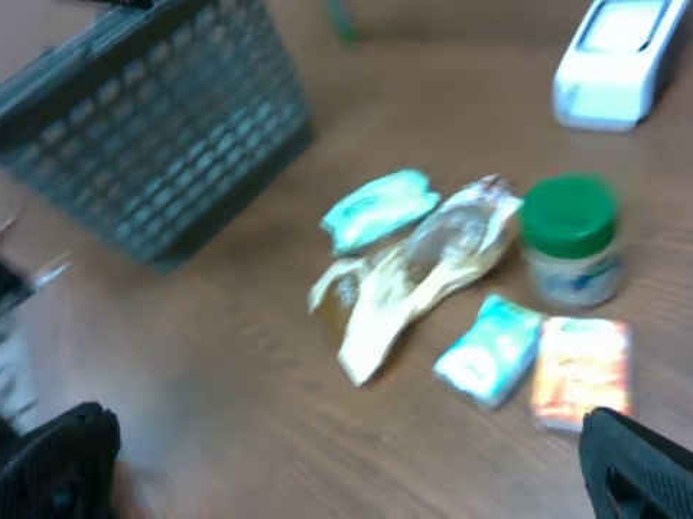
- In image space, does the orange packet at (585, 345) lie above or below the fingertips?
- Above
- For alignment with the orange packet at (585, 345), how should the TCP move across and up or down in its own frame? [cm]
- 15.2 cm to the right and 11.3 cm down
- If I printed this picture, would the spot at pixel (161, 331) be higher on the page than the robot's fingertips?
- Yes
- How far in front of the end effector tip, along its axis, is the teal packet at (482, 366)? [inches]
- About 7.9 in
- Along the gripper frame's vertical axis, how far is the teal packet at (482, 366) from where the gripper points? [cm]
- 13.9 cm down
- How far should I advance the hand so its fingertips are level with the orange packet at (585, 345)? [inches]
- About 7.5 in
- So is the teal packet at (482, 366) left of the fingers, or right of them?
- Right
